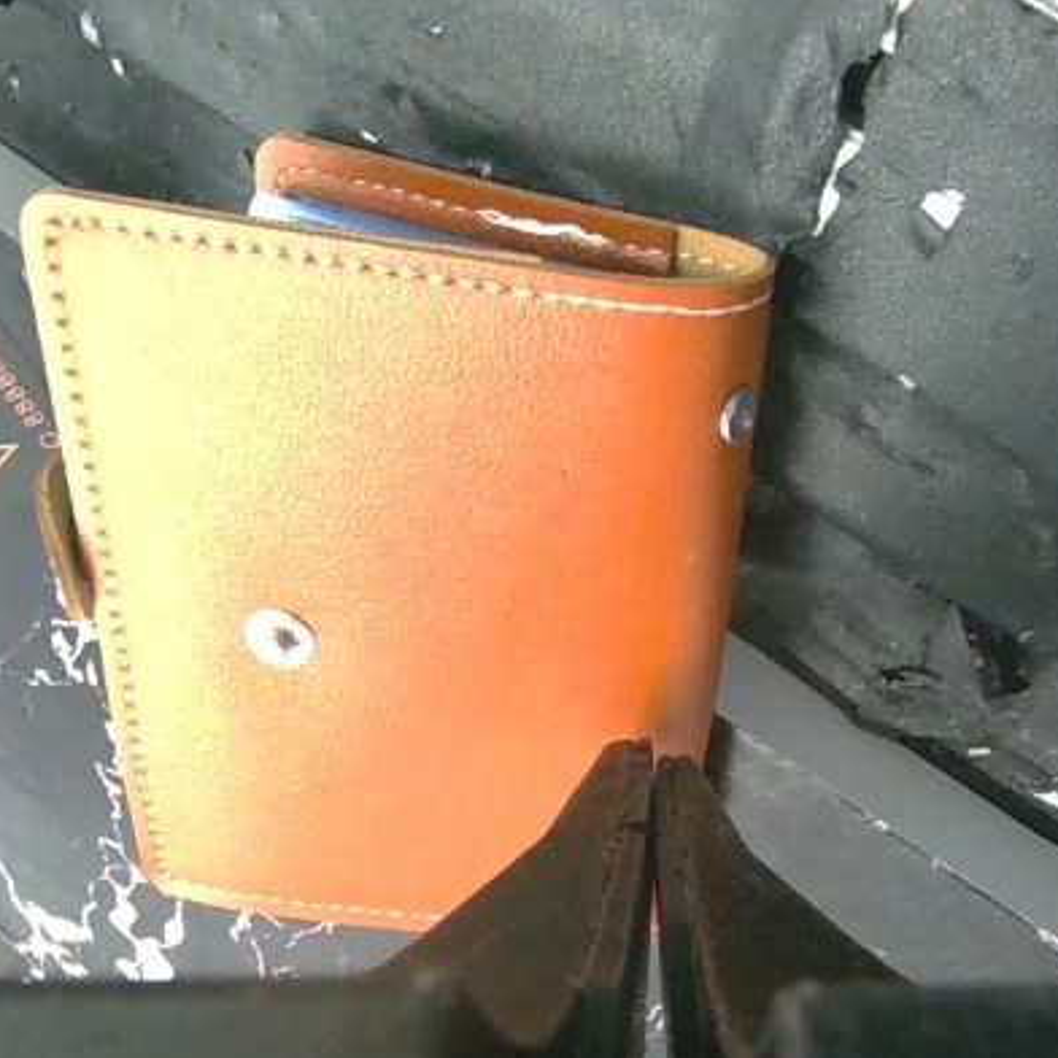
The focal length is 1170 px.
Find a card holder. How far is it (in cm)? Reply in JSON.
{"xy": [390, 492], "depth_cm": 13.5}
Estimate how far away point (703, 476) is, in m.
0.13
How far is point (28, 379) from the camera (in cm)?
19.3
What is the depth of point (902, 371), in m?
0.13
